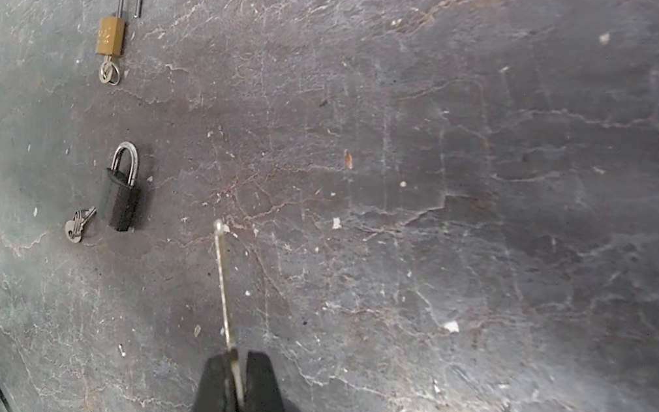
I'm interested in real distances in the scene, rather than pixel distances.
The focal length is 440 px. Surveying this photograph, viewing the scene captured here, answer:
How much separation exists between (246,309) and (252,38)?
0.125 metres

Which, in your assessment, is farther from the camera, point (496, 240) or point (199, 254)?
point (199, 254)

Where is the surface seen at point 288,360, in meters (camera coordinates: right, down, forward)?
(-0.020, 0.062, 0.203)

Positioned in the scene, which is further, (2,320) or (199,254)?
(2,320)

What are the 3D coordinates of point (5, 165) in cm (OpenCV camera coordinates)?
(-32.8, -3.6, 39.0)

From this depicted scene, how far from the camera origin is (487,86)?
15.7cm

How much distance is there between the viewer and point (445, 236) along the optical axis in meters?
0.166

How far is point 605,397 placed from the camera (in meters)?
0.146

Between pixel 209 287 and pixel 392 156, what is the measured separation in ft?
0.384

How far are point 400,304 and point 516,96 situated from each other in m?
0.078

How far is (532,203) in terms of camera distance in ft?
0.499

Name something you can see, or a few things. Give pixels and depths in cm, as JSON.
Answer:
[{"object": "key", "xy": [225, 285], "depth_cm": 22.2}]

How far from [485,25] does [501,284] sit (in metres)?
0.080

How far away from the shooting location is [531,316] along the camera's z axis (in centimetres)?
15.4

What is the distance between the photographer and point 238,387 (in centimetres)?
8.5

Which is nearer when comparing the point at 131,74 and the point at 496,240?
the point at 496,240

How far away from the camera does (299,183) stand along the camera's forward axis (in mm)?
198

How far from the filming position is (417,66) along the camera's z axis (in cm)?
16.8
